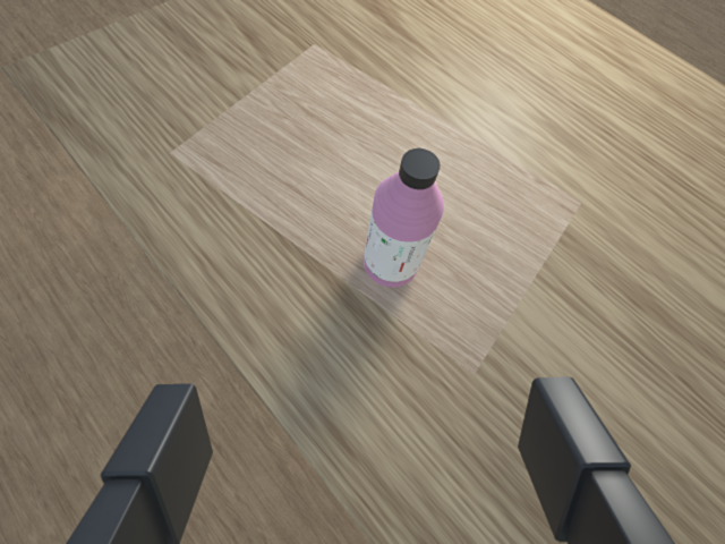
Determine whether point 256,260 or the bottle at 403,220 is closer to the camera.

the bottle at 403,220

Could you estimate how far point 488,232 is from the camera? A rough figure will do. Don't use digits.

four hundred ninety-two millimetres

i need the depth for point 221,275
A rough figure will do. Don't use digits.

four hundred forty-two millimetres

Please report the distance between the lens and point 47,401. A rough figure will do. Don't use digits.

one thousand two hundred forty-six millimetres

How far apart, point to point, are point 482,43 and the bottle at 403,220? A rough figure will do. Don't use digits.

four hundred fifty-five millimetres

Point 109,169 vs point 482,43, which is nearer the lens?

point 109,169

Can you tell how far point 624,379 is from the camera? A rough figure will do. Don't use digits.

four hundred twenty-seven millimetres

